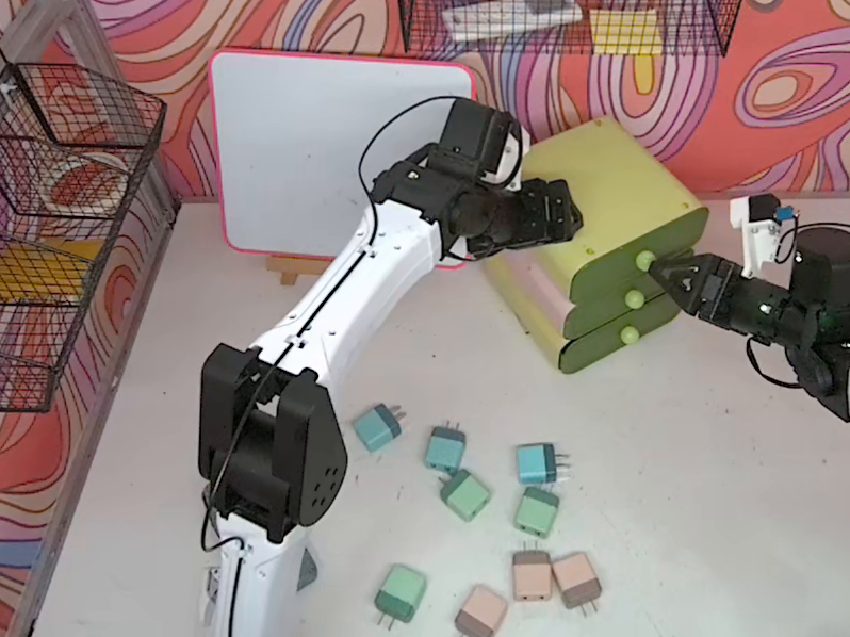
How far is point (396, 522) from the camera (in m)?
0.913
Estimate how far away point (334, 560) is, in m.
0.868
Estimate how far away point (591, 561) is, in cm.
86.4
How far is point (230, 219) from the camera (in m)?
1.086
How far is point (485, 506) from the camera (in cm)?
90.5
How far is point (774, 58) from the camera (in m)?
1.085
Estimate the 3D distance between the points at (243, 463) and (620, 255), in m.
0.471
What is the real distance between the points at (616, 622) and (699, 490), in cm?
18.4
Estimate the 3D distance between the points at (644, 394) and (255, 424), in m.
0.575
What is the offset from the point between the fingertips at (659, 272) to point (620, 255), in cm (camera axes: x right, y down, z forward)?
-4.6, -1.9, -1.0
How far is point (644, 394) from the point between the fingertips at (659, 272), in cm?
21.1
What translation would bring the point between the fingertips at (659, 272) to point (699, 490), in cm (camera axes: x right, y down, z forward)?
5.5, 25.8, 4.2
